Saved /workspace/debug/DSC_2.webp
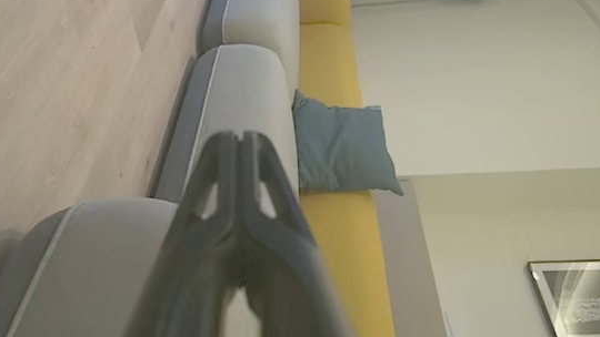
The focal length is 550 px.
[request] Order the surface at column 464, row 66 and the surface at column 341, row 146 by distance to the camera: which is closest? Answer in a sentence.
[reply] Comparing the surface at column 464, row 66 with the surface at column 341, row 146, the nearer to the camera is the surface at column 341, row 146.
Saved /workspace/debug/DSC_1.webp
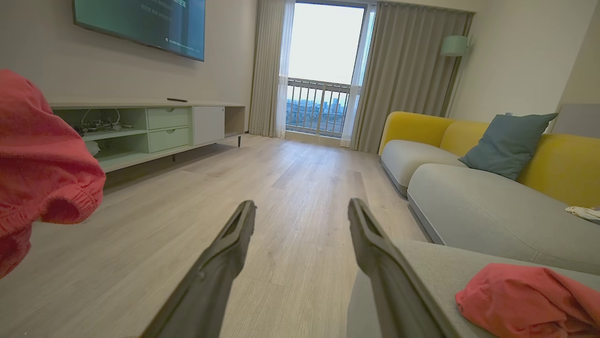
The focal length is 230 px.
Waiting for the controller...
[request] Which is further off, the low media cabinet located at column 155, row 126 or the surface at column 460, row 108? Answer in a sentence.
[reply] Between the surface at column 460, row 108 and the low media cabinet located at column 155, row 126, the one that lies farther from the camera is the surface at column 460, row 108.
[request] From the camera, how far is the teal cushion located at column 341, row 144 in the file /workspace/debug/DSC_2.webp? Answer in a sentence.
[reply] The z-distance from the camera to the teal cushion located at column 341, row 144 in the file /workspace/debug/DSC_2.webp is 216 cm.
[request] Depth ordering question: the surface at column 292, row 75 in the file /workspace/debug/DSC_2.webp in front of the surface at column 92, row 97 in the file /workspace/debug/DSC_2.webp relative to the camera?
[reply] no
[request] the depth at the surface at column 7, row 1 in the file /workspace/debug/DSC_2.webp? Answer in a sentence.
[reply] The surface at column 7, row 1 in the file /workspace/debug/DSC_2.webp has a depth from the camera of 78 cm.
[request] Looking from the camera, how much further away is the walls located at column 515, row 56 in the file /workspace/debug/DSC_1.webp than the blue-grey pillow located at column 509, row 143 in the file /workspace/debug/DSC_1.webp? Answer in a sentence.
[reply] Subtracting the depth of the blue-grey pillow located at column 509, row 143 in the file /workspace/debug/DSC_1.webp from that of the walls located at column 515, row 56 in the file /workspace/debug/DSC_1.webp gives 76 cm.
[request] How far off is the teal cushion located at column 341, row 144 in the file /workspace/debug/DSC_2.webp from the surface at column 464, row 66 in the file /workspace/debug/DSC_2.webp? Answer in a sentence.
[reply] Measured in 3D, the distance from the surface at column 464, row 66 in the file /workspace/debug/DSC_2.webp to the teal cushion located at column 341, row 144 in the file /workspace/debug/DSC_2.webp is 161 cm.
